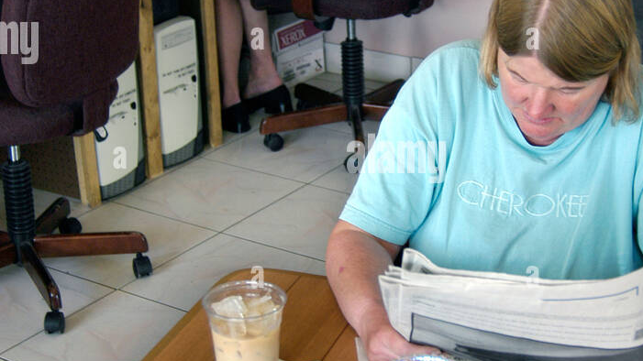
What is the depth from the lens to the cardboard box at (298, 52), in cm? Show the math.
Opposite edges: (295, 19), (295, 84)
Actual size across the line of sight ~ 23.3 cm
Size in the image = 84 - 19 = 65 px
Focal length ~ 1220 px
Distance from the camera = focal length * actual size / size in the image = 1220 * 23.3 / 65 = 437.3 cm
